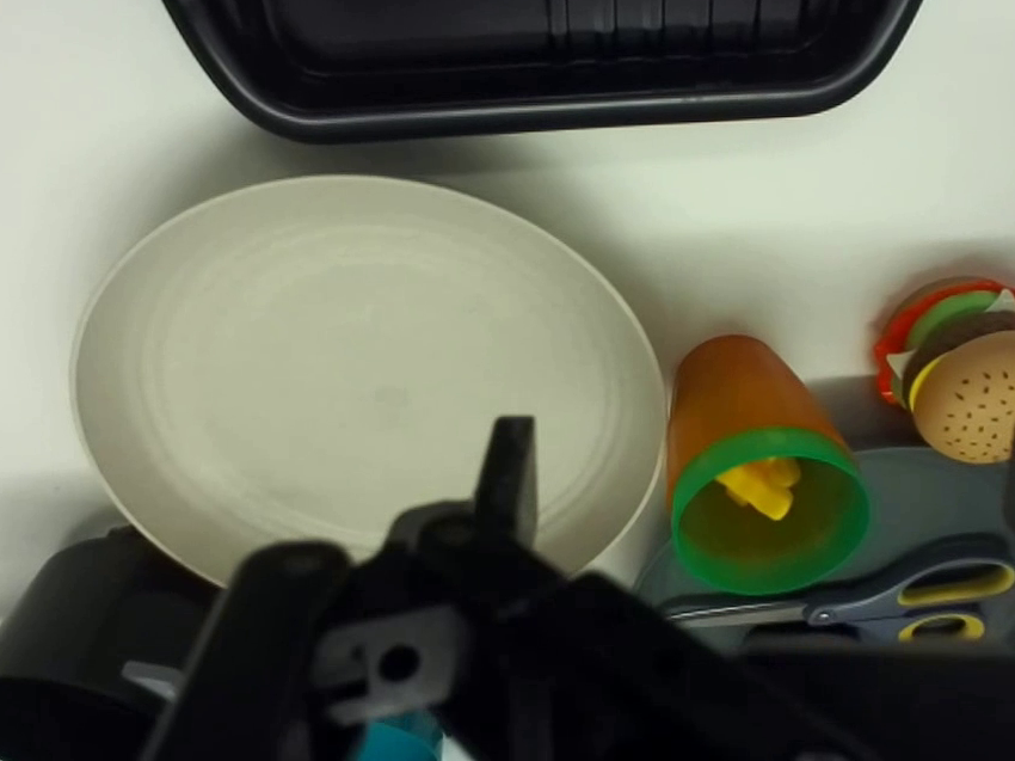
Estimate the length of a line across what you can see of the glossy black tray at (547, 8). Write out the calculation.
Physical span ≈ 24.3 cm
Edge pixels: (174, 22), (911, 22)
Span in pixels = 911 - 174 = 737 px
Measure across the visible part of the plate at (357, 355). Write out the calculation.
Physical span ≈ 24.5 cm
Edge pixels: (71, 387), (659, 365)
Span in pixels = √((659 - 71)² + (387 - 365)²) = 588 px
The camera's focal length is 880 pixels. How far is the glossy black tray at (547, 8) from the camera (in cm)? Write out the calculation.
Depth = focal length × physical span / span in pixels = 880 × 24.3 / 737 = 29.0 cm
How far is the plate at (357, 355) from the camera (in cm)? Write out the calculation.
Depth = focal length × physical span / span in pixels = 880 × 24.5 / 588 = 36.7 cm
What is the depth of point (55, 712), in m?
0.41
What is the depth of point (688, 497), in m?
0.33
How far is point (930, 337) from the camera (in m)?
0.37
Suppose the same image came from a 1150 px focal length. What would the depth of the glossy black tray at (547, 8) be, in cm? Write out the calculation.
Depth = focal length × physical span / span in pixels = 1150 × 24.3 / 737 = 37.9 cm
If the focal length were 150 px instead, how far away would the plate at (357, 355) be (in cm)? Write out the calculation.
Depth = focal length × physical span / span in pixels = 150 × 24.5 / 588 = 6.2 cm
